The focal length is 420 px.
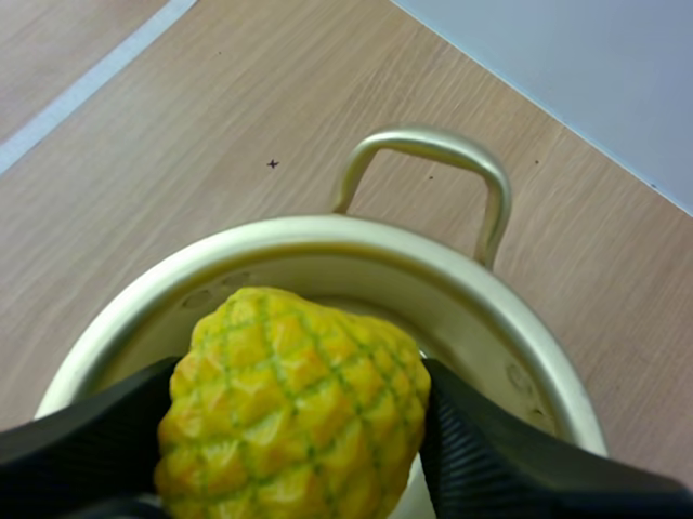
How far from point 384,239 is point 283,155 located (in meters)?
0.109

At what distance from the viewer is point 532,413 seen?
13.0 cm

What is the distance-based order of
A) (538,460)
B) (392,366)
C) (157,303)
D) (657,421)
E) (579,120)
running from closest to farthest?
(538,460), (392,366), (157,303), (657,421), (579,120)

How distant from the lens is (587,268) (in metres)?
0.202

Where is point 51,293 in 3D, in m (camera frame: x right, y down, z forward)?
(-0.140, 0.014, 0.195)

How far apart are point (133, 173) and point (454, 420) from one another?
7.66 inches

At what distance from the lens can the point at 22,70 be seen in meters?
0.221

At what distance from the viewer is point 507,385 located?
138 mm

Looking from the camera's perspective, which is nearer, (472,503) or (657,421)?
(472,503)

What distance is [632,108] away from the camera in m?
0.222

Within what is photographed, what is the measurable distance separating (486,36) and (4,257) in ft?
0.884

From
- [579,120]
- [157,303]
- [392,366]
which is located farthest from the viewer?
[579,120]

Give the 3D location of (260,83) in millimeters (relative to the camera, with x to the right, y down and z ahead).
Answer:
(-47, -96, 221)

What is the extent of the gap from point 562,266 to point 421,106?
0.108m

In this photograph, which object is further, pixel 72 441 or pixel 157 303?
pixel 157 303

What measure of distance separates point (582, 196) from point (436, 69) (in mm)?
100

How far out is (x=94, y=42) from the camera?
22.5cm

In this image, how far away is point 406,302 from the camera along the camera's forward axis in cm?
14.6

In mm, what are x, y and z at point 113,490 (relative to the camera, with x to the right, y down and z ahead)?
(-46, 45, 82)

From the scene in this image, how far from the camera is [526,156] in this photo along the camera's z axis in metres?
0.214

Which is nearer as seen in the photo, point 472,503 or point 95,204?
point 472,503

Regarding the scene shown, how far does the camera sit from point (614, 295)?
0.199 meters

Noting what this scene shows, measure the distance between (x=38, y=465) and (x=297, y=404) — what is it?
41 millimetres
